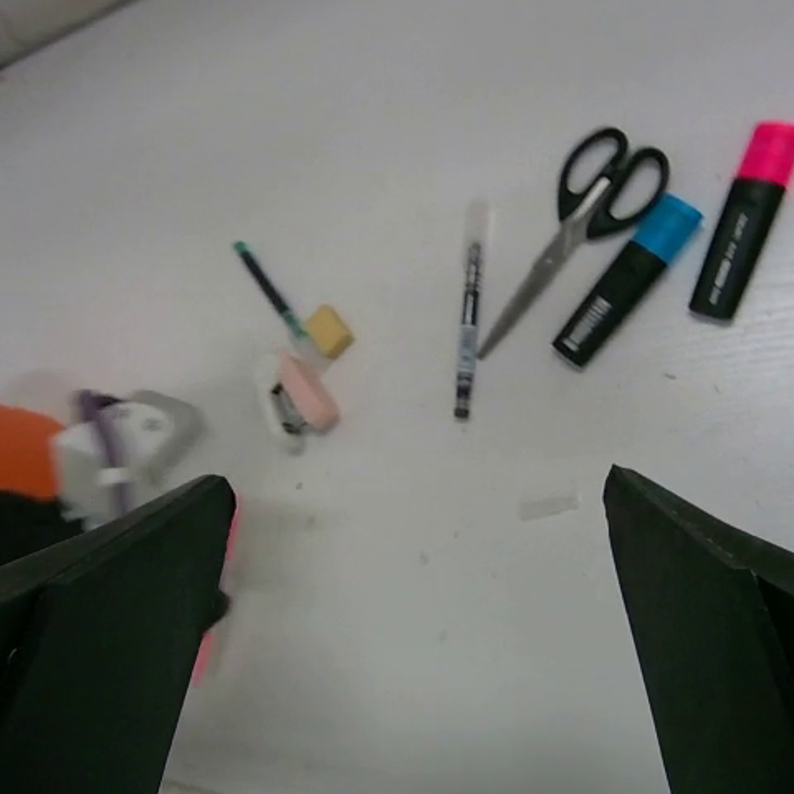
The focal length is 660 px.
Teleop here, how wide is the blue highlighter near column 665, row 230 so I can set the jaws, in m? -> roughly 0.024 meters
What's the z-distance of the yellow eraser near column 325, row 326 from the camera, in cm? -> roughly 44.9 centimeters
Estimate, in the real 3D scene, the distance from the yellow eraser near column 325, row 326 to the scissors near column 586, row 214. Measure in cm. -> roughly 18.7 centimeters
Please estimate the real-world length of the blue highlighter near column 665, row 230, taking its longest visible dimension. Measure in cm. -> roughly 10.5 centimeters
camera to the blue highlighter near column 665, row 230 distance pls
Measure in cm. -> roughly 35.2 centimeters
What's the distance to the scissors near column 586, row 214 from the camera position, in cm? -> roughly 38.5 centimeters
